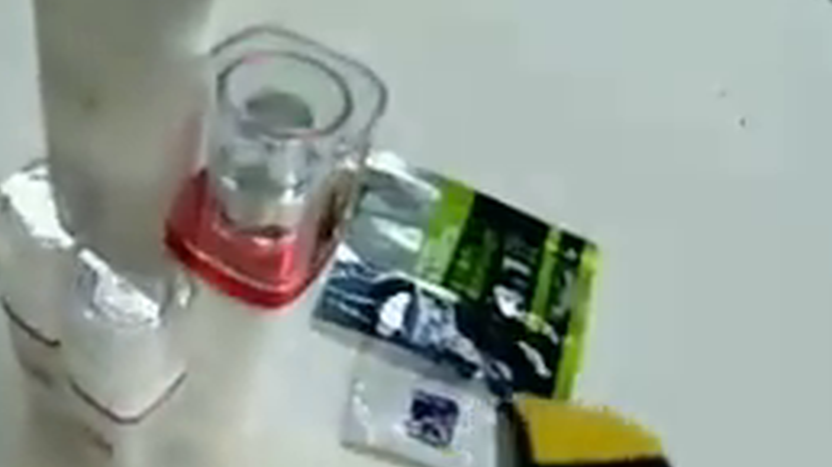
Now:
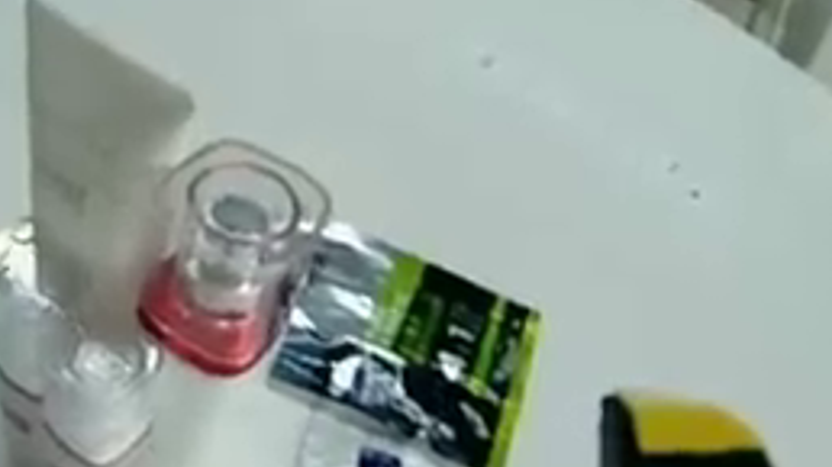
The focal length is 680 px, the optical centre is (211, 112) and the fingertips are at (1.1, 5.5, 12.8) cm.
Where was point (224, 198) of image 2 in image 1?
[261, 90]
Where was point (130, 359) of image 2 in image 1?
[158, 292]
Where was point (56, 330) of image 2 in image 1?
[74, 264]
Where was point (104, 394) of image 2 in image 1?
[131, 336]
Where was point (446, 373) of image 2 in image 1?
[503, 309]
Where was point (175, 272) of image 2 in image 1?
[208, 188]
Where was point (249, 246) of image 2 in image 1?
[293, 144]
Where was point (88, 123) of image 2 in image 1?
[102, 14]
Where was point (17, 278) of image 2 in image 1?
[35, 219]
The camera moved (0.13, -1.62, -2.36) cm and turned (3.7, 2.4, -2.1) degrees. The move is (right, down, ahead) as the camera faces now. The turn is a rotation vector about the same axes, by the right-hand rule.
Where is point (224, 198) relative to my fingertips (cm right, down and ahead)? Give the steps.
Same point in image 1: (261, 90)
Lens distortion: small
Corrected for the turn = (261, 90) rotated by (-3.7, -2.4, 2.1) degrees = (232, 135)
Shift in y = 135 - 198 = -63 px
Pixels from centre = 135 - 112 = 23 px
Depth = (focal length * move down - pixels from centre * move ahead) / shift = (680 * (-1.62) - 23 * (-2.36)) / (-63) = (-1101.6 - (-54.28)) / (-63) = -1047.32 / (-63) = 16.6 cm
Right of the camera = (x - centre x) * depth / focal length = (224 - 211) * 16.6 / 680 = 0.3 cm
Down from the camera = (y - centre y) * depth / focal length = (198 - 112) * 16.6 / 680 = 2.1 cm
From the fingertips = (right, down, depth) - fingertips = (0.3, 2.1, 16.6) - (1.1, 5.5, 12.8) = (-0.8, -3.4, 3.8) cm
Would the fingertips close on that exact spot? no
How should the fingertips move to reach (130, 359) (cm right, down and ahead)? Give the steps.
Same point in image 1: (158, 292)
Lens distortion: too large to triangulate
Depth ≈ 17.3 cm
Right of the camera ≈ -2.2 cm
Down from the camera ≈ 6.6 cm
From the fingertips = (right, down, depth) - fingertips = (-2.2, 6.6, 17.3) - (1.1, 5.5, 12.8) = (-3.3, 1.1, 4.5) cm
Would the fingertips close on that exact spot? no
